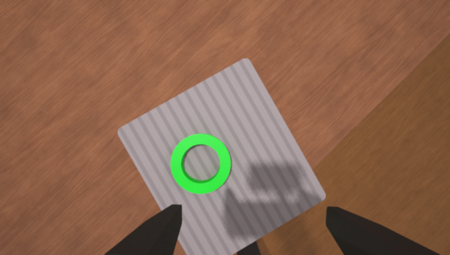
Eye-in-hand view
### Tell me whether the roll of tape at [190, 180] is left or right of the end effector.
left

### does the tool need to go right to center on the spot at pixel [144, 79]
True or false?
false

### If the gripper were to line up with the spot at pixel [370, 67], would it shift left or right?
right

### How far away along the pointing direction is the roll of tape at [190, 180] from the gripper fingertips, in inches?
9.1 inches

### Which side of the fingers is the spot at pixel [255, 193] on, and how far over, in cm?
4.1 centimetres right

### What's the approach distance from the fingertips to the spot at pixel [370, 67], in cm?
29.9 centimetres

